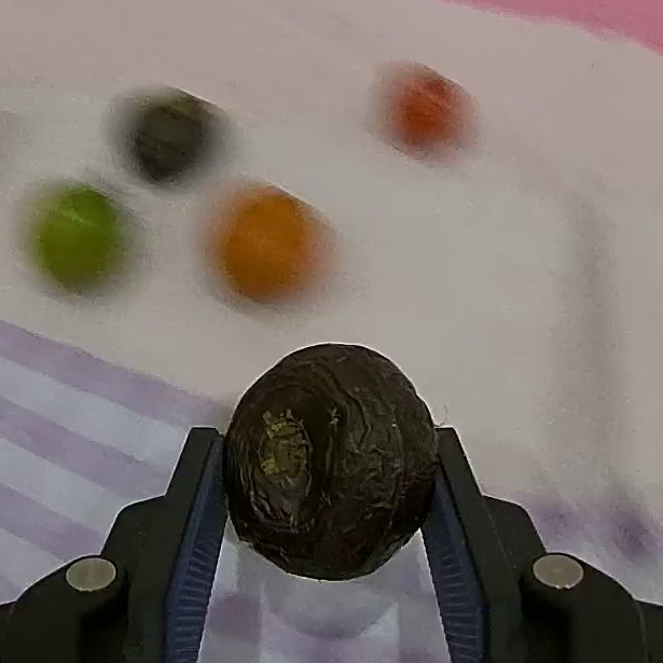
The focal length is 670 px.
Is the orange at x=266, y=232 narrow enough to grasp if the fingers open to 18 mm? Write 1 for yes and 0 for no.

0

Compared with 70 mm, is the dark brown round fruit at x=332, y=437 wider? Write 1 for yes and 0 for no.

0

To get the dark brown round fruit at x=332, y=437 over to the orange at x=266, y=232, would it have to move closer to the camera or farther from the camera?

farther

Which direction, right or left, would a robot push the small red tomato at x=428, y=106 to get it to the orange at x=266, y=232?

left

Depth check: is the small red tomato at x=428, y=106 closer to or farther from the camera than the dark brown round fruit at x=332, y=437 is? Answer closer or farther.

farther

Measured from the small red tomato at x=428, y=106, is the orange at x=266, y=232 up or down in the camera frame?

down

